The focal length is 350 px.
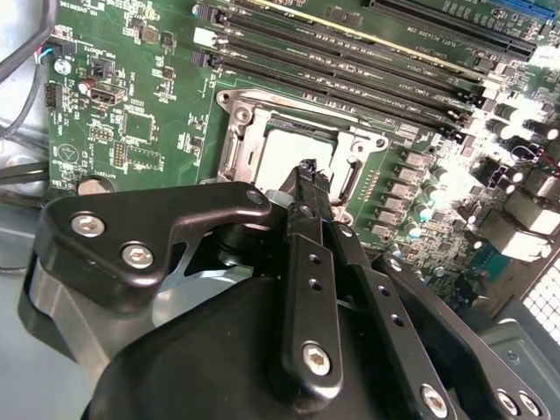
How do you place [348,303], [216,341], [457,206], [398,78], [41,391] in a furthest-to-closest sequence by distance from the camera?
[457,206] → [398,78] → [41,391] → [348,303] → [216,341]

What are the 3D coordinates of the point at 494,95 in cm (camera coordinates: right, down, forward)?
(11.8, -6.3, 19.1)

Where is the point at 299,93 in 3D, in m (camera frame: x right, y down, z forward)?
(0.011, -0.064, 0.192)

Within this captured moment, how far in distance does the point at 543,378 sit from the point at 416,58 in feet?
0.597

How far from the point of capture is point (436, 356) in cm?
9.7

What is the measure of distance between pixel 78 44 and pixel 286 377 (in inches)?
7.80

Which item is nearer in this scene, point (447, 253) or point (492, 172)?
point (492, 172)

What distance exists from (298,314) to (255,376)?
0.048 ft

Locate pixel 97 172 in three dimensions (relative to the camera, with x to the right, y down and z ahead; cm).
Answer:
(-11.4, -2.3, 21.6)

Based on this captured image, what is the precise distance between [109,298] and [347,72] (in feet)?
0.539

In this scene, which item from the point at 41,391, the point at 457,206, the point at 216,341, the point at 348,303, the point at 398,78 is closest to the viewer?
the point at 216,341

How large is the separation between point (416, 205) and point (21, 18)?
9.96 inches

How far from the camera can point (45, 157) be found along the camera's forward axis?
0.225 metres

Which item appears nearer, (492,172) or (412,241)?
(492,172)

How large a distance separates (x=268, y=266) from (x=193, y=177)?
0.128m

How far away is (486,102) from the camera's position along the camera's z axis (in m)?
0.178

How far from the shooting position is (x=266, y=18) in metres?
0.172

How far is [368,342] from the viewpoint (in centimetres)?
8.2

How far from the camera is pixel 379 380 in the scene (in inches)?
2.88

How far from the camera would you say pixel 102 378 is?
56 millimetres

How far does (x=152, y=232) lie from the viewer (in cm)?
7.9

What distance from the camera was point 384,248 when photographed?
0.245 meters

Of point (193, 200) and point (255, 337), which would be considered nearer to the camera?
point (255, 337)
